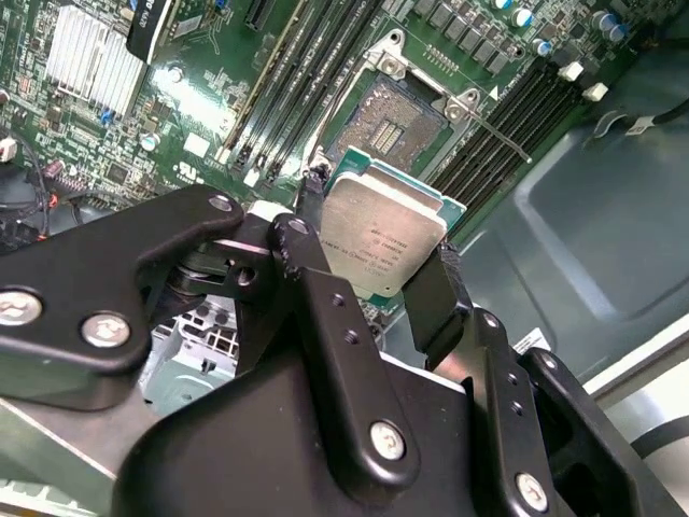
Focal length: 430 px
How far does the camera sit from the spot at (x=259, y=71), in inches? Somewhere near 9.4 inches.
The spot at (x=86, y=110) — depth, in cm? Roughly 25.0 centimeters from the viewpoint.
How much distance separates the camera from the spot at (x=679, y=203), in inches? It's 7.1 inches away.
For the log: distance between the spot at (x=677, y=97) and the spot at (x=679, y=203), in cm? approx 6.0 centimeters
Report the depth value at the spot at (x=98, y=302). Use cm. Looks like 6.4 centimeters.
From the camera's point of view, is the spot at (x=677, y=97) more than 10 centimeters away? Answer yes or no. yes
